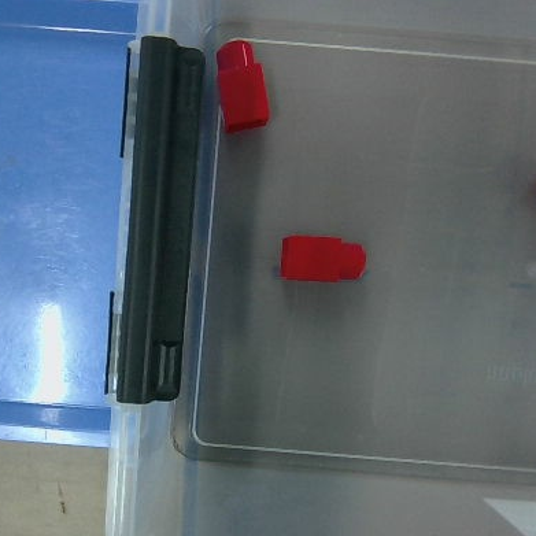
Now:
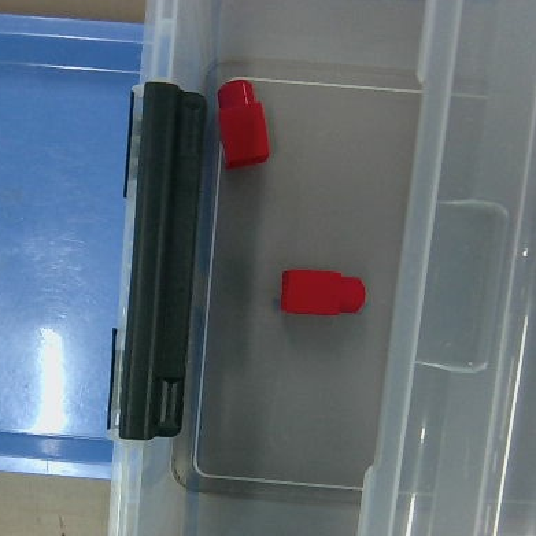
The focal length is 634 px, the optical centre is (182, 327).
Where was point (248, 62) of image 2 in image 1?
[248, 22]
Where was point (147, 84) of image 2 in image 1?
[143, 39]
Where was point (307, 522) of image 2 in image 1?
[306, 491]
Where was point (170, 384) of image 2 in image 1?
[168, 348]
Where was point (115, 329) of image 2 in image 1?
[113, 293]
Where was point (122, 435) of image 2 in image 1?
[120, 399]
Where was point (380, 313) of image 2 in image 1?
[381, 280]
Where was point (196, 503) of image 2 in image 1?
[195, 471]
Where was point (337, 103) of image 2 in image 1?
[339, 65]
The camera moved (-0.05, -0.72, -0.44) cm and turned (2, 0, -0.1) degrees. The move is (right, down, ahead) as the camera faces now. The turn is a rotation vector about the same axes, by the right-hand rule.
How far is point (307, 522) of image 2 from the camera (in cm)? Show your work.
Match in image 1: (306, 491)
Lens distortion: small
With the camera's turn undone = (306, 491) rotated by (-2, 0, 0.1) degrees = (307, 515)
Parallax in y = 515 - 522 = -7 px, too small to triangulate
Depth by eye ≈ 50.0 cm
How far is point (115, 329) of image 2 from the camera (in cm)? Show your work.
Match in image 1: (113, 293)
Lens distortion: small
With the camera's turn undone = (113, 293) rotated by (-2, 0, 0.1) degrees = (113, 315)
Parallax in y = 315 - 329 = -14 px
Pixels from centre = 315 - 327 = -12 px
Depth = (focal length × move down - pixels from centre × move ahead) / parallax = (634 × (-0.72) - (-12) × (-0.44)) / (-14) = (-456.48 - 5.28) / (-14) = -461.76 / (-14) = 33.0 cm
